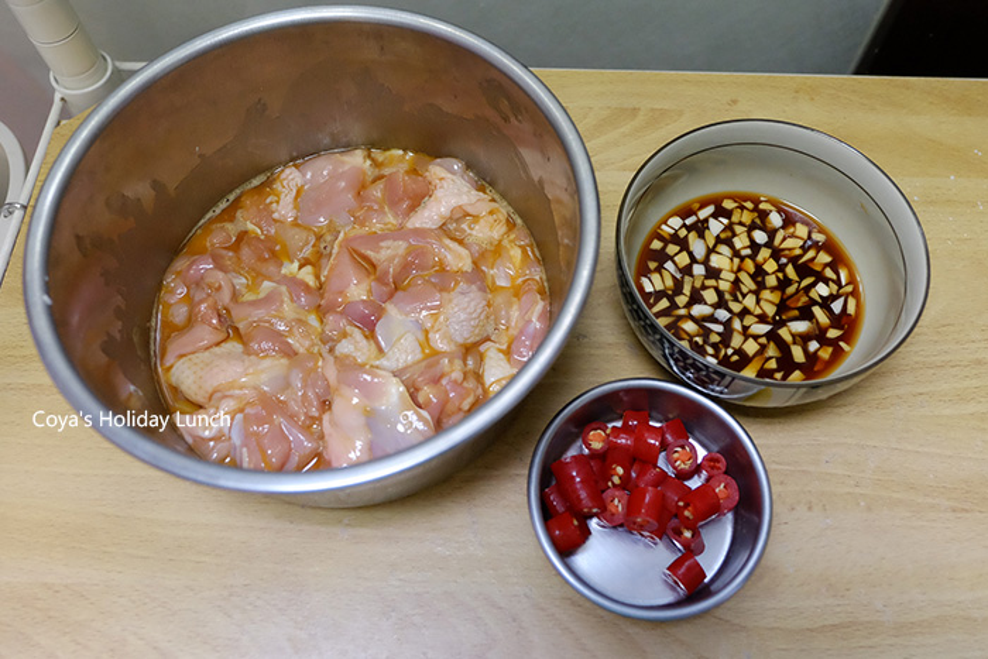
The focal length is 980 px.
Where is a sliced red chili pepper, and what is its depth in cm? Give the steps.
Position in the image: (579, 484)
Edge pixels: (565, 457), (593, 514)
Apparent size = √((593 - 565)² + (514 - 457)²) = 64 px
Actual size ≈ 2.4 cm
Distance = focal length · actual size / apparent size = 980 · 2.4 / 64 = 36.8 cm
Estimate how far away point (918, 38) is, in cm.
54.3
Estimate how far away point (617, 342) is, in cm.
41.2
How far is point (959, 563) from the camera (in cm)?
38.0
